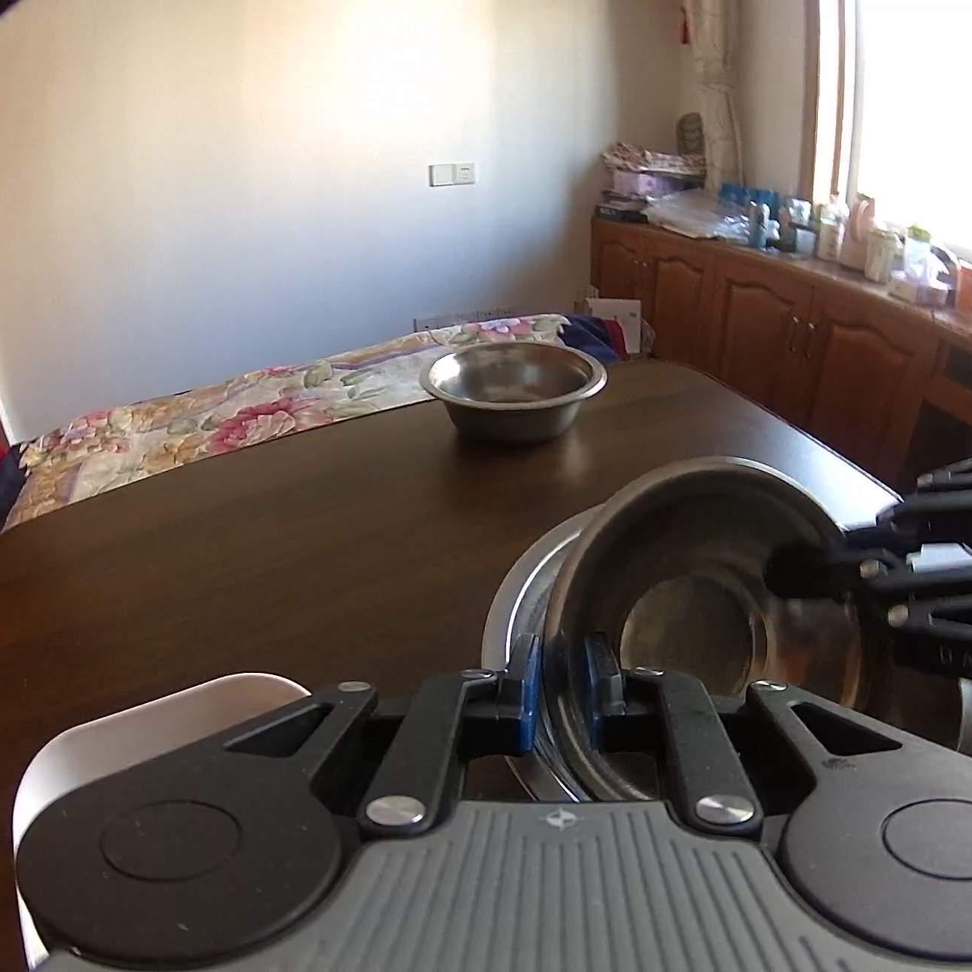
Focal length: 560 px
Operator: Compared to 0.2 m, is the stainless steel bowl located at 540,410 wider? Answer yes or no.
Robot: No
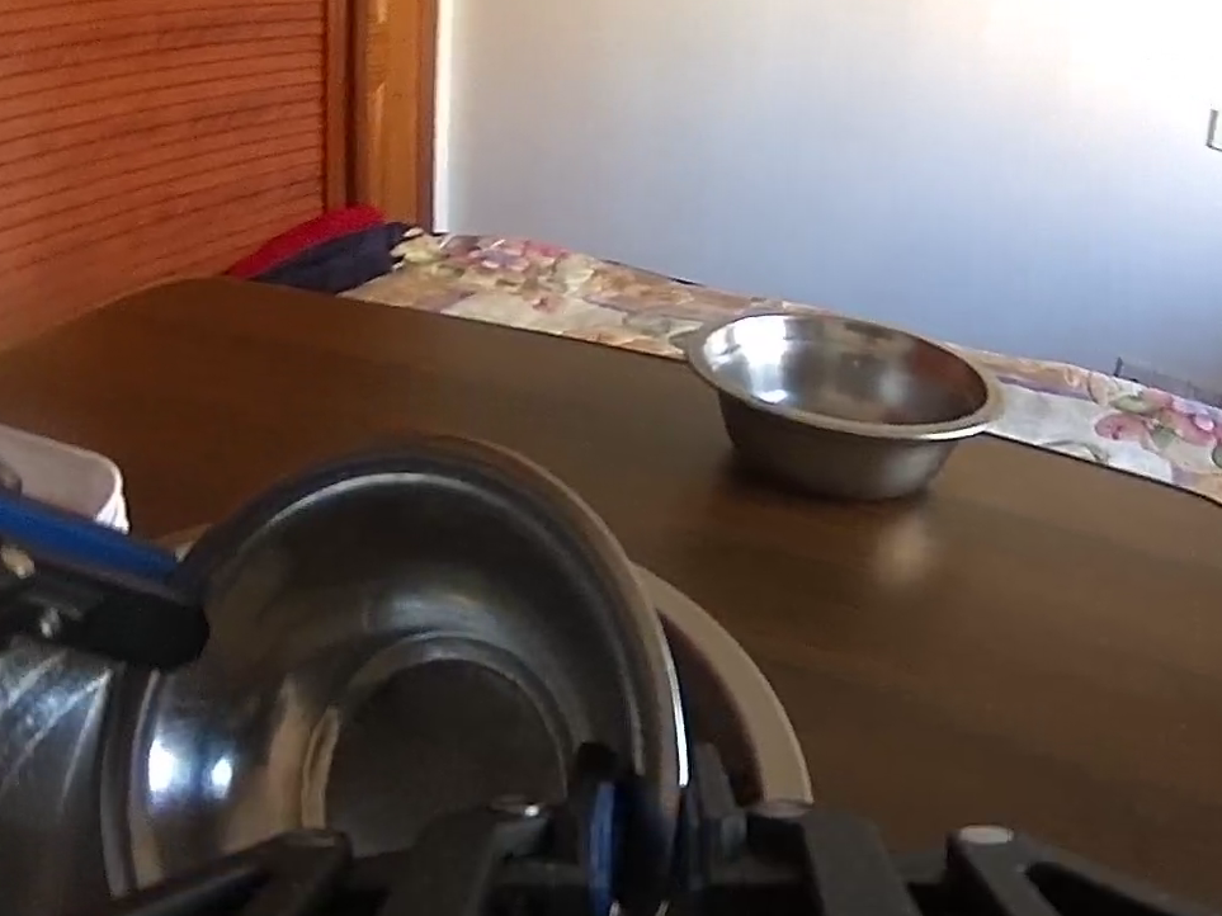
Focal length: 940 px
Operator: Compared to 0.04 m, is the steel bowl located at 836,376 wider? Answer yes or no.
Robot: Yes
